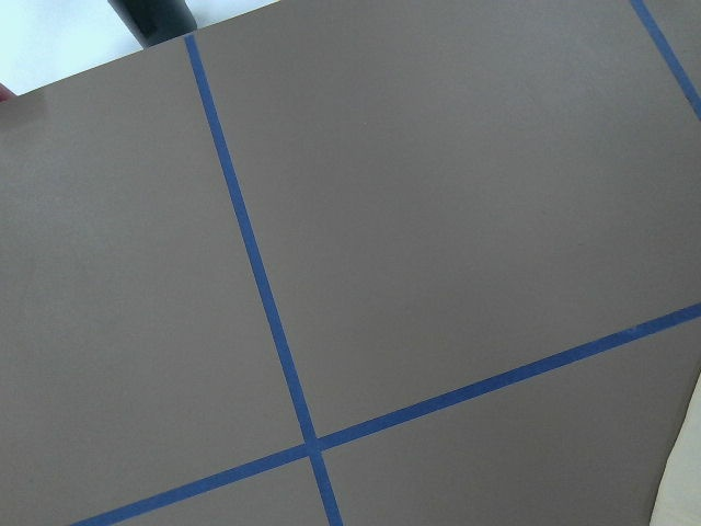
Tell me the distance from the viewpoint to pixel (192, 110).
1. 97.3 cm
2. 47.5 cm
Answer: 2. 47.5 cm
Work out how far pixel (472, 403) is from the camera's viewpoint.
1. 59.3 cm
2. 39.5 cm
3. 89.1 cm
4. 26.3 cm
Answer: 2. 39.5 cm
Tell me the distance from the viewpoint to pixel (518, 194).
1. 43.0 cm
2. 20.4 cm
3. 9.7 cm
4. 4.6 cm
Answer: 1. 43.0 cm
What depth does the camera see pixel (551, 382) at?
1. 4.4 cm
2. 19.0 cm
3. 39.4 cm
4. 9.2 cm
Answer: 3. 39.4 cm
Estimate depth: pixel (217, 484).
1. 39.6 cm
2. 23.5 cm
Answer: 1. 39.6 cm
What distance separates pixel (518, 194) from pixel (128, 403)?
1. 104.4 cm
2. 36.7 cm
3. 52.0 cm
4. 73.7 cm
Answer: 2. 36.7 cm
